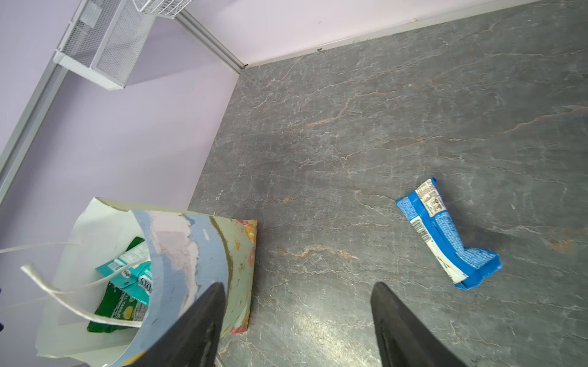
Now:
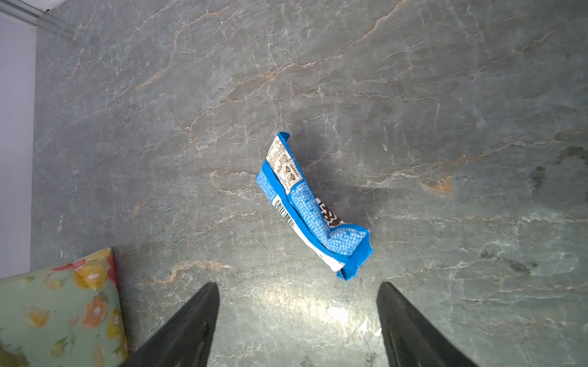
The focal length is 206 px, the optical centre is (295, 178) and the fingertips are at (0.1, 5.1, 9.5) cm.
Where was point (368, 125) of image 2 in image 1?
[500, 189]
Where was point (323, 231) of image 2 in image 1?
[461, 245]
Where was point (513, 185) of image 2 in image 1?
out of view
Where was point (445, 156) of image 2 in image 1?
[568, 224]
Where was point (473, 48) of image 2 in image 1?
out of view
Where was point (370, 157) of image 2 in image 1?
[498, 210]
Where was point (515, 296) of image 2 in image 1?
out of view
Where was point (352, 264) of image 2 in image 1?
[477, 277]
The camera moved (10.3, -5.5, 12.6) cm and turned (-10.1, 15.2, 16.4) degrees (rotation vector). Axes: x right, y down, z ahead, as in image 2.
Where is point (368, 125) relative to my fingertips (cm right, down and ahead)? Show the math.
In image 1: (500, 189)
Lens distortion: small
Corrected for the turn = (500, 189) rotated by (10.1, -15.2, -16.4) degrees = (408, 112)
Disparity in x = 408 - 368 = 40 px
Pixels from centre = 408 - 295 = 113 px
Depth = (focal length * move right - pixels from centre * move ahead) / disparity = (206 * 10.3 - 113 * 12.6) / 40 = (2121.8 - 1423.8) / 40 = 698 / 40 = 17.4 cm
Right of the camera ~ 6.2 cm
Down from the camera ~ -4.2 cm
Offset = (right, down, depth) - fingertips = (6.2, -4.2, 17.4) - (0.1, 5.1, 9.5) = (6.1, -9.3, 7.9) cm
If I closed now, would that point be between the fingertips? no
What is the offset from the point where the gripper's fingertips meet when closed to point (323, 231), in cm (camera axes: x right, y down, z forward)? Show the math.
In image 1: (461, 245)
Lens distortion: small
Corrected for the turn = (461, 245) rotated by (10.1, -15.2, -16.4) degrees = (388, 166)
Disparity in x = 388 - 323 = 65 px
Pixels from centre = 388 - 295 = 93 px
Depth = (focal length * move right - pixels from centre * move ahead) / disparity = (206 * 10.3 - 93 * 12.6) / 65 = (2121.8 - 1171.8) / 65 = 950 / 65 = 14.6 cm
Right of the camera ~ 2.0 cm
Down from the camera ~ 3.5 cm
Offset = (right, down, depth) - fingertips = (2.0, 3.5, 14.6) - (0.1, 5.1, 9.5) = (1.9, -1.6, 5.1) cm
If I closed now, would that point be between the fingertips? no
